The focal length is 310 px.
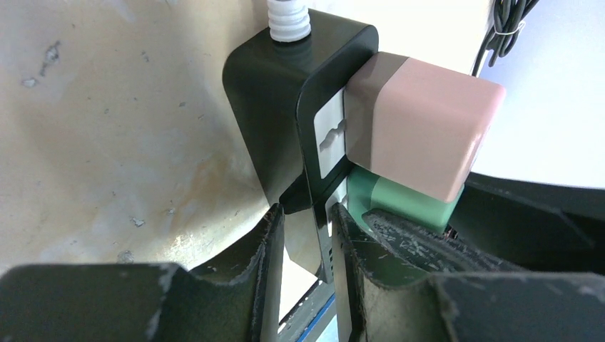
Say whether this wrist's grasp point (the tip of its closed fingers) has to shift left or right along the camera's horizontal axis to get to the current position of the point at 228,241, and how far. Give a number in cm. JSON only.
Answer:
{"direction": "left", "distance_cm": 3.6}

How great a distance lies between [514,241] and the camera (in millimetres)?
138

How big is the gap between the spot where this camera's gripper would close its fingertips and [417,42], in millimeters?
167

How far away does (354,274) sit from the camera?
7.5 centimetres

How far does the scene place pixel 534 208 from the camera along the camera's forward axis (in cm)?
12.1

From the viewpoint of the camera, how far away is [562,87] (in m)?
0.537

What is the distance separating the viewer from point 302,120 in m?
0.091

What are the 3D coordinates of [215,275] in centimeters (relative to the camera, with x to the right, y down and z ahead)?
(-2.0, 2.3, 6.9)

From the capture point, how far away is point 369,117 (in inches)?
3.95

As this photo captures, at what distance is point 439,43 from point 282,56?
0.801 ft

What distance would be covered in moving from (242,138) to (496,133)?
2.206ft

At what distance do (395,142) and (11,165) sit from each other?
99 millimetres

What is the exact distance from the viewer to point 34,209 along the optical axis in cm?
7.2

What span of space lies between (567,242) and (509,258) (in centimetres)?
3.0

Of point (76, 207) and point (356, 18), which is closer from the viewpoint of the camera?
point (76, 207)

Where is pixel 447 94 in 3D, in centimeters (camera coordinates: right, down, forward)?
(4.0, -2.2, 8.8)

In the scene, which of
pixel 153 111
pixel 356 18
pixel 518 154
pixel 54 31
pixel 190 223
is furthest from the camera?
pixel 518 154

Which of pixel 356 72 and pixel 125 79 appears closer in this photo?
pixel 125 79

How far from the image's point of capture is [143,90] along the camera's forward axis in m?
0.080

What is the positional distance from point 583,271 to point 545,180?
621mm

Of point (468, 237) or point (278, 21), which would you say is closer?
point (278, 21)

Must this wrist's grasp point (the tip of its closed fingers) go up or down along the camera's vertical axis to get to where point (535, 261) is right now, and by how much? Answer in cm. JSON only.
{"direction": "down", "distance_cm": 2.2}

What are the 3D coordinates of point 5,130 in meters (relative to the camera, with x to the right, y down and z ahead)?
(-0.061, -0.008, 0.062)

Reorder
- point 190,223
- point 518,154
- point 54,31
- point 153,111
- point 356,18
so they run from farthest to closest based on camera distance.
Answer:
point 518,154, point 356,18, point 190,223, point 153,111, point 54,31

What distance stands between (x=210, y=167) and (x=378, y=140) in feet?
0.199

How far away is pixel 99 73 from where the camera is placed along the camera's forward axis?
0.232 feet

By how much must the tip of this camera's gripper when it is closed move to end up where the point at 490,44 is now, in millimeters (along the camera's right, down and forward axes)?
(272, -208, 305)
